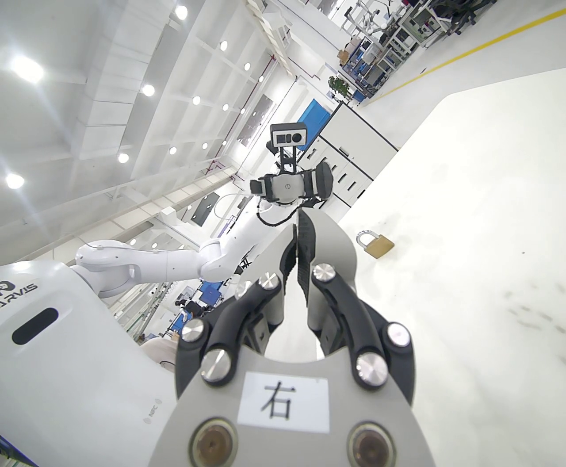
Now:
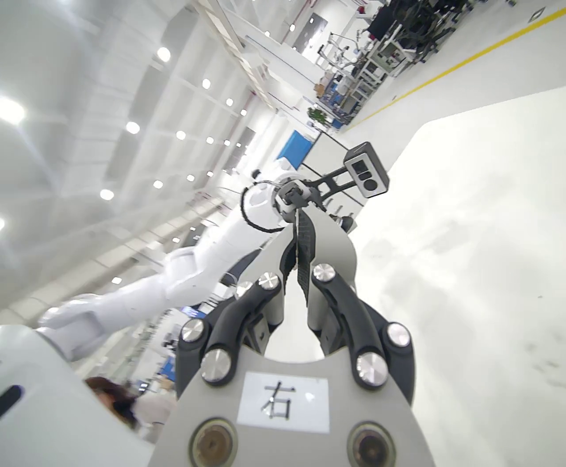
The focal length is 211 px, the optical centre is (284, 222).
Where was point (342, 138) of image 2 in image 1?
[363, 111]
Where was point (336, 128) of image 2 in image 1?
[357, 101]
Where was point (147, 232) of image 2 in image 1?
[162, 197]
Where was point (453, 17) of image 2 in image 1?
out of view
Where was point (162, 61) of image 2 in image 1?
[179, 19]
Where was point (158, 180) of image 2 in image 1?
[173, 146]
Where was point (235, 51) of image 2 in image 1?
[256, 10]
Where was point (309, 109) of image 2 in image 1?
[331, 77]
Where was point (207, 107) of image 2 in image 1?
[223, 71]
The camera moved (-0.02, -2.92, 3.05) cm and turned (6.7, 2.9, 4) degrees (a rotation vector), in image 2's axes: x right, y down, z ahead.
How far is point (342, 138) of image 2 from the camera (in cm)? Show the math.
In image 1: (363, 111)
Lens distortion: small
Corrected for the turn = (363, 111) rotated by (-6.7, -2.9, -4) degrees = (341, 138)
Disparity in x = 341 - 342 = -1 px, too small to triangulate
Estimated depth: about 597.7 cm
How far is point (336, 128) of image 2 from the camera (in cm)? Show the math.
In image 1: (357, 101)
Lens distortion: small
Corrected for the turn = (357, 101) rotated by (-6.7, -2.9, -4) degrees = (334, 129)
Disparity in x = 334 - 336 = -2 px, too small to triangulate
Estimated depth: about 628.1 cm
